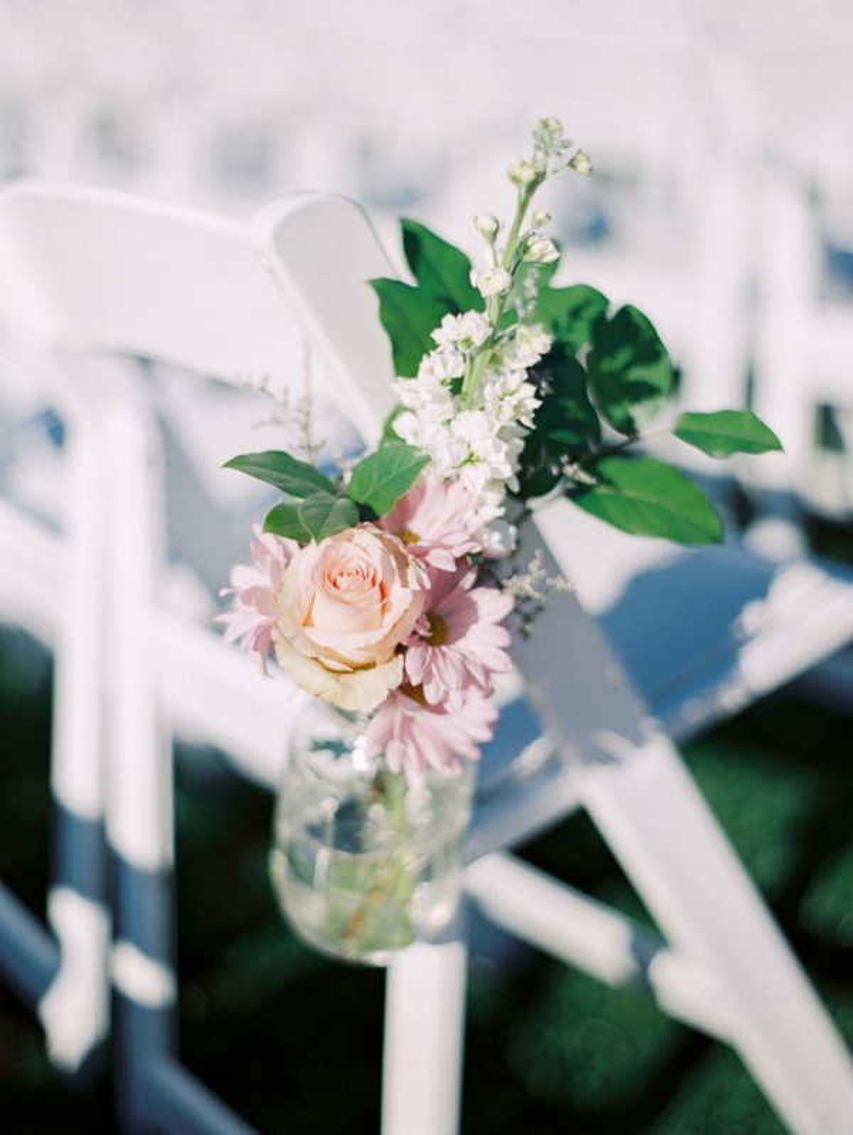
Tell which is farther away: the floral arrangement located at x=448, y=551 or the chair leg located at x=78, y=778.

chair leg

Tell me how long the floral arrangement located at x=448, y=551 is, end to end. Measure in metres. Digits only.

0.31

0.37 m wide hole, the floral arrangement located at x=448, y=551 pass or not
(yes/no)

Yes

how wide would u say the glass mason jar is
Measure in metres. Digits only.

0.09

